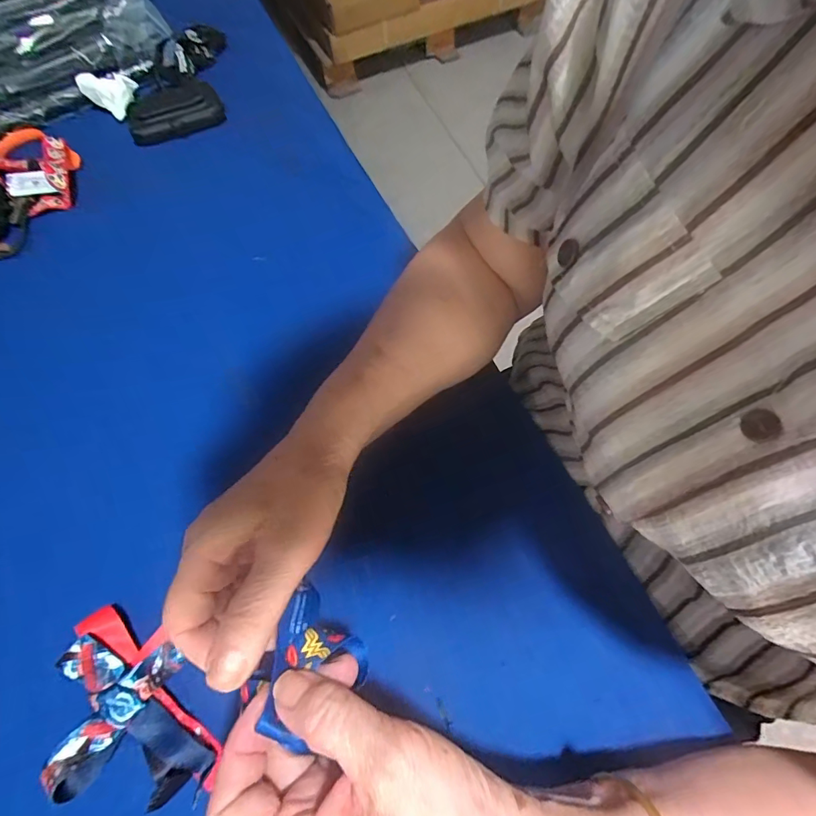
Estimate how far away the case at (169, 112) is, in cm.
54.1
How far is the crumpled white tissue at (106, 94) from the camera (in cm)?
55.6
